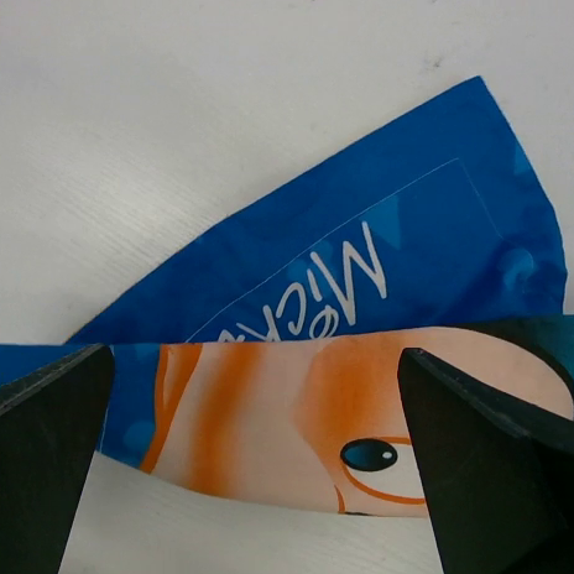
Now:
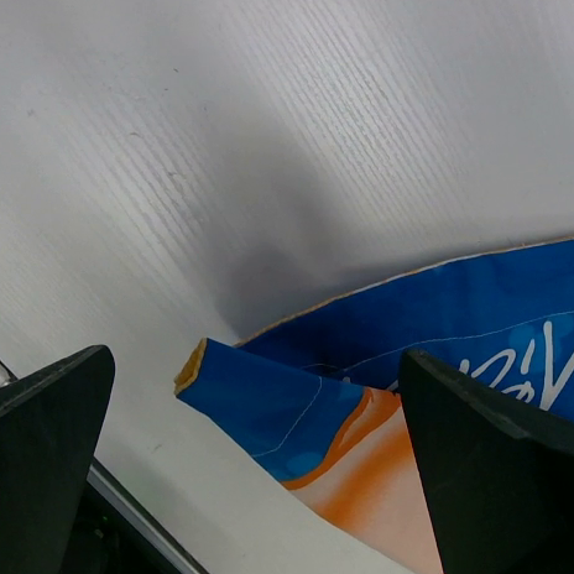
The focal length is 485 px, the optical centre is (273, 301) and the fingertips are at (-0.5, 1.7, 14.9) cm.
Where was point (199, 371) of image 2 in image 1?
out of view
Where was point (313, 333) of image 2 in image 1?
[122, 328]
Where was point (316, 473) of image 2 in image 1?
[157, 443]
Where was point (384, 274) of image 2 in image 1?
[160, 261]
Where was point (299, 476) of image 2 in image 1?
[146, 453]
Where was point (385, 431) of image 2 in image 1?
[202, 377]
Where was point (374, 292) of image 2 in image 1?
[156, 276]
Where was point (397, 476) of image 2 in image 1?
[243, 422]
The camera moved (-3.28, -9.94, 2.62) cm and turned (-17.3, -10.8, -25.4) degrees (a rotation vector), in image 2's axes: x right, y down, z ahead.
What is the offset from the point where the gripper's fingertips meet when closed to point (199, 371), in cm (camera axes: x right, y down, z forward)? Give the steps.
Same point in image 1: out of view, so can't triangulate
Estimated depth ~ 16.1 cm
Right of the camera = (x - centre x) * depth / focal length = (199 - 273) * 16.1 / 485 = -2.5 cm
Down from the camera = (y - centre y) * depth / focal length = (371 - 301) * 16.1 / 485 = 2.3 cm
From the fingertips = (right, down, depth) - fingertips = (-2.5, 2.3, 16.1) - (-0.5, 1.7, 14.9) = (-2.0, 0.6, 1.2) cm
Would the fingertips close on that exact spot? maybe
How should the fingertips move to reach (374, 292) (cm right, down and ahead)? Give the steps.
Same point in image 1: (156, 276)
Lens distortion: small
With the camera's turn undone = (156, 276) rotated by (17.3, 10.8, 25.4) degrees = (298, 98)
Shift in y = 98 - 292 = -194 px
Pixels from centre = 98 - 301 = -203 px
Depth = (focal length * move down - pixels from centre * move ahead) / shift = (485 * (-9.94) - (-203) * 2.62) / (-194) = (-4820.9 - (-531.86)) / (-194) = -4289.04 / (-194) = 22.1 cm
Right of the camera = (x - centre x) * depth / focal length = (374 - 273) * 22.1 / 485 = 4.6 cm
Down from the camera = (y - centre y) * depth / focal length = (292 - 301) * 22.1 / 485 = -0.4 cm
From the fingertips = (right, down, depth) - fingertips = (4.6, -0.4, 22.1) - (-0.5, 1.7, 14.9) = (5.1, -2.1, 7.2) cm
Would the fingertips close on that exact spot? no
